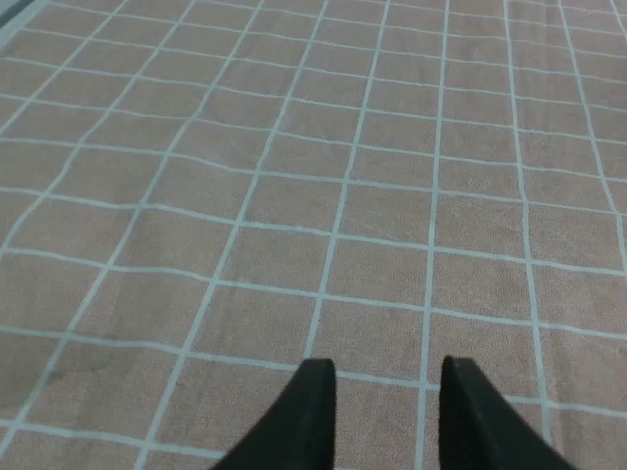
Input: Does the camera see the spot at (231, 160) at a greater distance than the spot at (544, 455)? Reply YES or NO.
Output: YES
Input: Along the viewing direction, how far away is the spot at (24, 297)? Use centimetres.
Output: 27.5 cm
Input: If you measured from the camera, would the spot at (354, 302) or the spot at (600, 450) be closer?
Output: the spot at (600, 450)
Input: Please compute the straight-line distance between the spot at (544, 455) and the spot at (24, 297). Use centimetres.
Output: 24.6 cm
Input: Which of the spot at (124, 454) and the spot at (424, 104) is the camera farther from?
Output: the spot at (424, 104)
Input: What's the distance between the spot at (231, 160) and the spot at (600, 450)? Use centimetres.
Output: 22.7 cm
